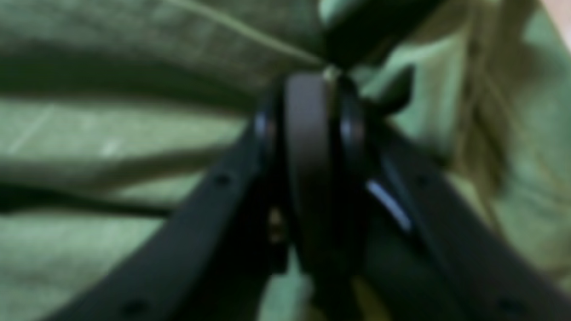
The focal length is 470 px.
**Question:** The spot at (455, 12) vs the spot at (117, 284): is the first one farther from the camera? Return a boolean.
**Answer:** true

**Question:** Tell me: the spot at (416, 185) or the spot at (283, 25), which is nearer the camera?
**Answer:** the spot at (416, 185)

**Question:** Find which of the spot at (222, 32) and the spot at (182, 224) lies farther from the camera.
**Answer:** the spot at (222, 32)

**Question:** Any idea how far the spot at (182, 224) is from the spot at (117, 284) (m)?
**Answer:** ~0.014 metres

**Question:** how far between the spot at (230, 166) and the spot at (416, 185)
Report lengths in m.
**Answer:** ~0.035 metres

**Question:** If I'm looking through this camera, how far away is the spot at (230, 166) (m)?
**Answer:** ~0.090 metres

